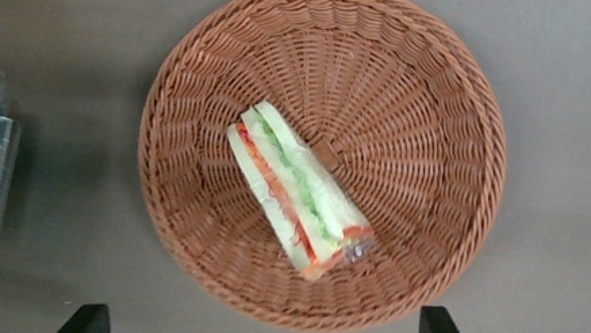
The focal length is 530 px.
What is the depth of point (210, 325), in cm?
52.5
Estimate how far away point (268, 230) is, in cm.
48.0
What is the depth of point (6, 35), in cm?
46.7
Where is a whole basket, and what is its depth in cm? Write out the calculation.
Pixel: (372, 77)
Edge pixels: (139, 155), (503, 155)
Apparent span = 503 - 139 = 364 px
Real span ~ 28.9 cm
Distance from the camera = focal length * real span / apparent span = 530 * 28.9 / 364 = 42.1 cm
